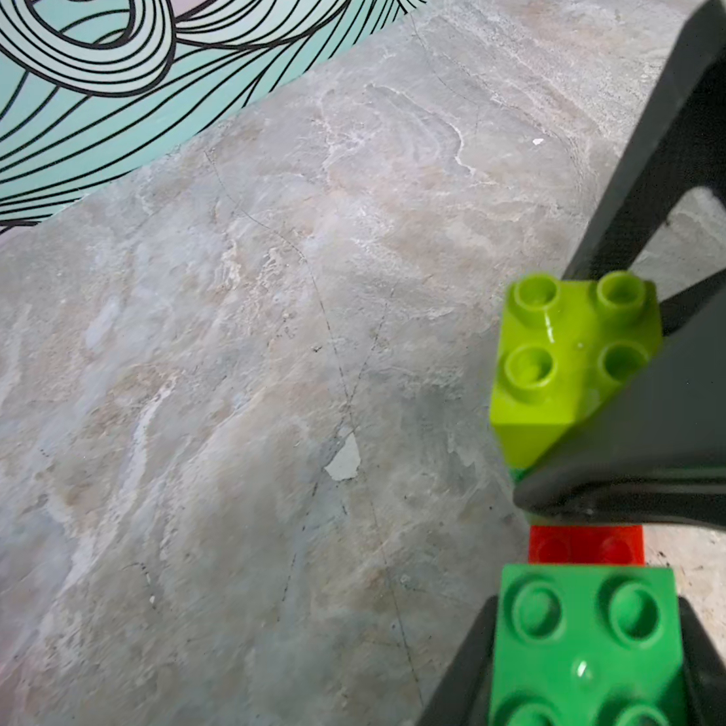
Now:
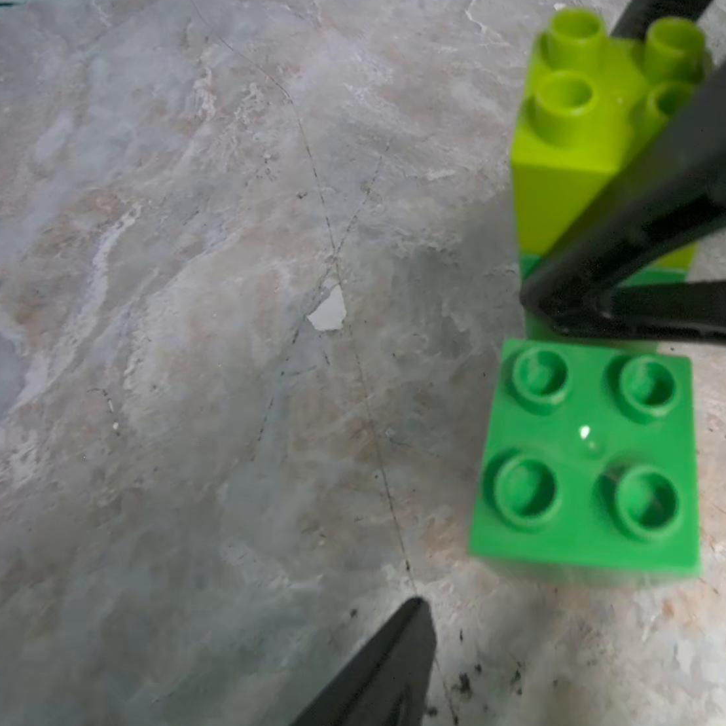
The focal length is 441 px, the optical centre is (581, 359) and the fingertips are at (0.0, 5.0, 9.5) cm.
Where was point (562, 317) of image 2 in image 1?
[553, 512]
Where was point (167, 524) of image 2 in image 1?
[199, 698]
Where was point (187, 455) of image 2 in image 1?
[217, 623]
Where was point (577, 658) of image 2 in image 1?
out of view
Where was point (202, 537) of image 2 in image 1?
[232, 709]
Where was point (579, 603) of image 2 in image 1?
out of view
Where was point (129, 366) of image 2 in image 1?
[165, 536]
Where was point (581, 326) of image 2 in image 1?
[571, 517]
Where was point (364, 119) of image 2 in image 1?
[371, 269]
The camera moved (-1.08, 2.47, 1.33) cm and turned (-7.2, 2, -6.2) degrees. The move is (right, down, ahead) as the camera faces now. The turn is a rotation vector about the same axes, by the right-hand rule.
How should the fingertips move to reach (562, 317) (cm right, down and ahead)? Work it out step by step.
Match in image 1: (553, 512)
Lens distortion: small, but non-square pixels can throw off triangulation
Depth ~ 8.3 cm
Right of the camera = (x - centre x) * depth / focal length = (562 - 581) * 8.3 / 441 = -0.4 cm
Down from the camera = (y - centre y) * depth / focal length = (317 - 359) * 8.3 / 441 = -0.8 cm
From the fingertips = (right, down, depth) - fingertips = (-0.4, -0.8, 8.3) - (0.0, 5.0, 9.5) = (-0.4, -5.8, -1.2) cm
Would closing now pinch that exact spot? no
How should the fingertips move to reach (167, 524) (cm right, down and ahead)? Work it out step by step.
Match in image 1: (199, 698)
Lens distortion: small, but non-square pixels can throw off triangulation
Depth ~ 14.8 cm
Right of the camera ~ -13.9 cm
Down from the camera ~ 5.2 cm
From the fingertips = (right, down, depth) - fingertips = (-13.9, 5.2, 14.8) - (0.0, 5.0, 9.5) = (-13.9, 0.2, 5.3) cm
Would closing now pinch that exact spot? no
